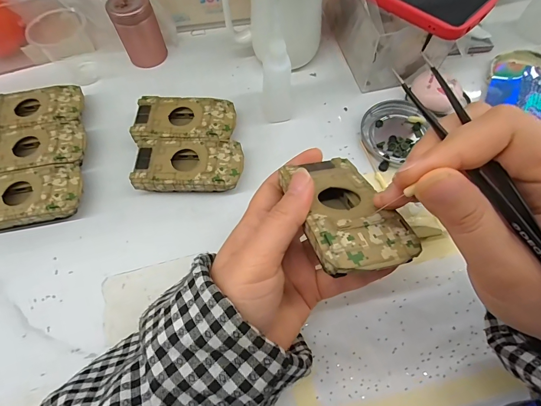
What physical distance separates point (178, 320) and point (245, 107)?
252 millimetres

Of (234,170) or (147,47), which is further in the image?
(147,47)

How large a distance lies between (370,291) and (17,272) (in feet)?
0.971

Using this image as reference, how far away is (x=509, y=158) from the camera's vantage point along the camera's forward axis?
0.420 feet

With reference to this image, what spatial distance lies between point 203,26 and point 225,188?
0.806ft

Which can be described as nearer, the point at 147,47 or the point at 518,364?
the point at 518,364

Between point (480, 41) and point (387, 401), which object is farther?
point (480, 41)

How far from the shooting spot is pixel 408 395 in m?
0.233

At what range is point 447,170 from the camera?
0.411ft

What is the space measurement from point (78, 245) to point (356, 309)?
0.243 m

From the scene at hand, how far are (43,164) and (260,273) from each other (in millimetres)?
252

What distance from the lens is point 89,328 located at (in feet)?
0.846

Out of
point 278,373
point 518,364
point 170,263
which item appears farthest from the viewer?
point 170,263

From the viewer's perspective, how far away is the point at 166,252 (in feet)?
0.935

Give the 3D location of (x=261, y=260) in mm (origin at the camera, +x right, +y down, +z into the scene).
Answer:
(-5, 29, 166)

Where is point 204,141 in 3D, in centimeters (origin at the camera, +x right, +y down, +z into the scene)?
(-6.1, -5.8, 30.7)

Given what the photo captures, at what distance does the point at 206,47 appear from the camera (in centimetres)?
39.6

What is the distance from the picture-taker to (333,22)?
0.396 metres

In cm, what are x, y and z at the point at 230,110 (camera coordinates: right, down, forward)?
(-4.0, -9.2, 32.7)

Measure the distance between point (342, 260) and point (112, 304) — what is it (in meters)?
0.204

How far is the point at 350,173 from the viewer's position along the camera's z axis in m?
0.215

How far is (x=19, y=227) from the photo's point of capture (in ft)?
0.959

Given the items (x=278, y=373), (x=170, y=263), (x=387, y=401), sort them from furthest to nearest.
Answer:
1. (x=170, y=263)
2. (x=387, y=401)
3. (x=278, y=373)
